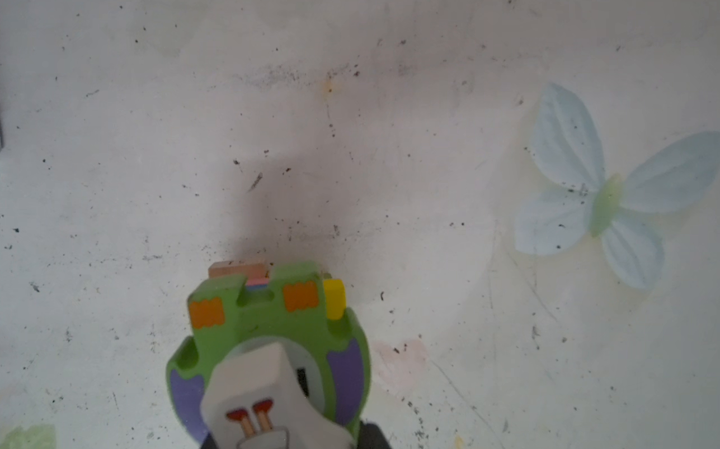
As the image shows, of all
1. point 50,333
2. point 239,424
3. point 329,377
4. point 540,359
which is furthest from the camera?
point 540,359

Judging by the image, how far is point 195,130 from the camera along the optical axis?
0.609ft

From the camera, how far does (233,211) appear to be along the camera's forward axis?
0.193m

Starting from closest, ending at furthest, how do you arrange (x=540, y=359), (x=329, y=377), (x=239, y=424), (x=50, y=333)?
(x=239, y=424) → (x=329, y=377) → (x=50, y=333) → (x=540, y=359)

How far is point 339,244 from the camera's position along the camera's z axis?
0.673ft

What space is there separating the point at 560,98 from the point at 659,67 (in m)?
0.051

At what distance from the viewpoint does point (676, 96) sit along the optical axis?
0.750 feet

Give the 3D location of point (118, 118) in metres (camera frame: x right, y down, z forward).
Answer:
(-0.126, -0.052, 0.178)

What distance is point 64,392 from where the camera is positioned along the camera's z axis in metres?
0.186

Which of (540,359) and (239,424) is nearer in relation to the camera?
(239,424)

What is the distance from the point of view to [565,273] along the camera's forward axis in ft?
0.751

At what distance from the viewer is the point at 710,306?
246mm

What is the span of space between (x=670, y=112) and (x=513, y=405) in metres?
0.168

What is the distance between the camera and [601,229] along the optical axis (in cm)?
23.0

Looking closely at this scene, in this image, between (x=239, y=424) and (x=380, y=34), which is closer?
(x=239, y=424)

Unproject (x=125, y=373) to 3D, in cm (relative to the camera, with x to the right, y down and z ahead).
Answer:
(-13.3, 7.9, 19.2)

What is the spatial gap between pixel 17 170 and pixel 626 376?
353 mm

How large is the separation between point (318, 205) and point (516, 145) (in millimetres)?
108

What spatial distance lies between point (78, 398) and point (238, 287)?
17.6 centimetres

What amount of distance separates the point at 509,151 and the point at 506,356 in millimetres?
106

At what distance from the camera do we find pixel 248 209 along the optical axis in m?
0.194

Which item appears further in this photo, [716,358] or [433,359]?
[716,358]

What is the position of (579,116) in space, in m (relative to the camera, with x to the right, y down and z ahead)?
(0.111, -0.052, 0.221)
